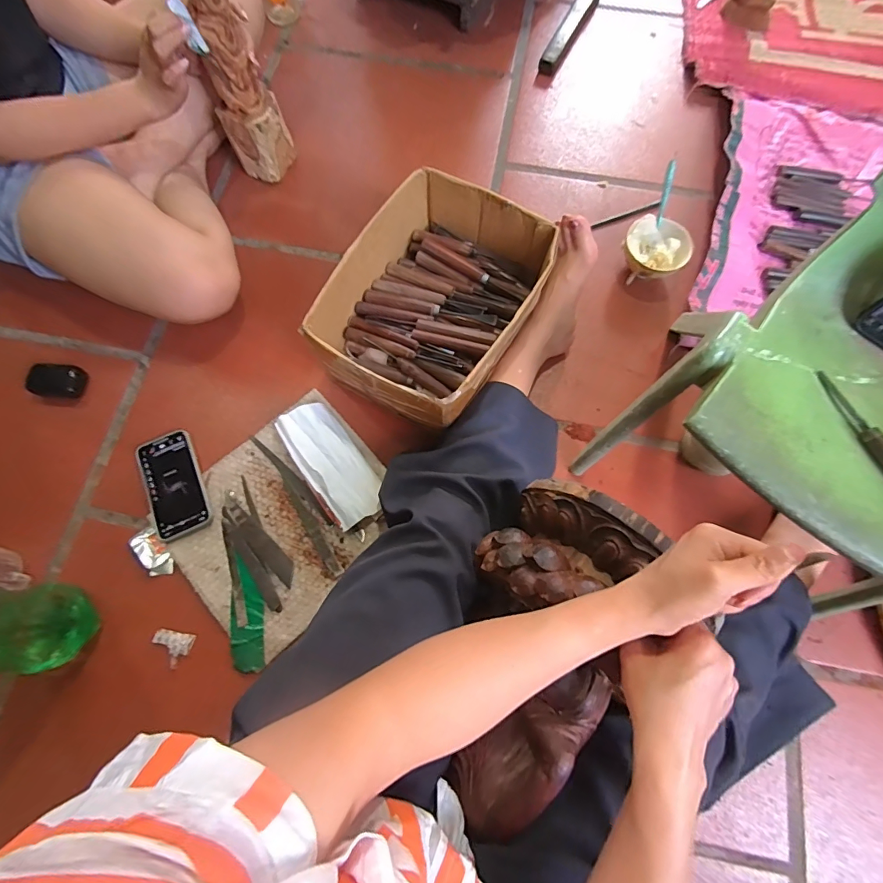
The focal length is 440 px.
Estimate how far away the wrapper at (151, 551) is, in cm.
62.8
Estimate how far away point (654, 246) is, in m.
0.72
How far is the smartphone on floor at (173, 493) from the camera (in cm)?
65.6
